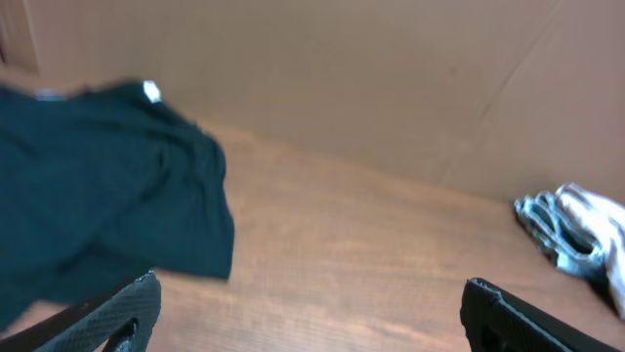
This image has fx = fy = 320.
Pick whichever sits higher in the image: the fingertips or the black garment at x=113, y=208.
the black garment at x=113, y=208
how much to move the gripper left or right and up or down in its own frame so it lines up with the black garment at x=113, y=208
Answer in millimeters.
left by 216, down by 109
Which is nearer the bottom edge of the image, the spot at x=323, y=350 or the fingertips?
the spot at x=323, y=350
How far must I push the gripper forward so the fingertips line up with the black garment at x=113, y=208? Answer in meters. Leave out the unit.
0.219
